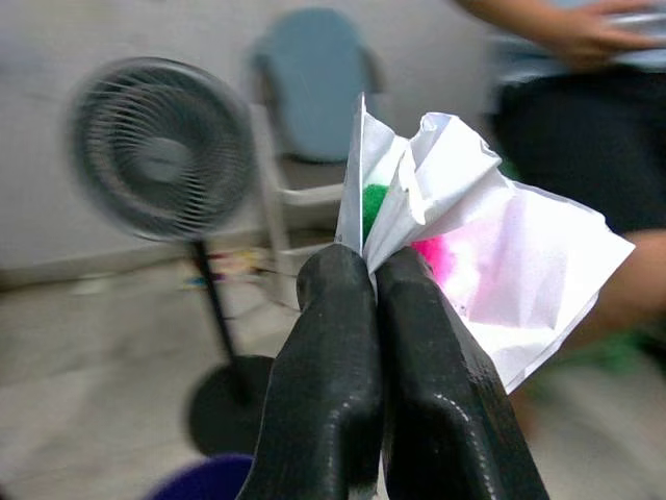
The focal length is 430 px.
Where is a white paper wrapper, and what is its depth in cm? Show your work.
Position in the image: (533, 255)
Edges: (355, 131), (576, 322)
Apparent size = √((576 − 355)² + (322 − 131)²) = 292 px
Real size ≈ 7.2 cm
Distance from the camera = focal length × real size / apparent size = 430 × 7.2 / 292 = 10.6 cm
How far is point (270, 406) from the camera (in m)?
0.058
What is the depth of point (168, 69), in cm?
56.6
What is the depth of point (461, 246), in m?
0.113
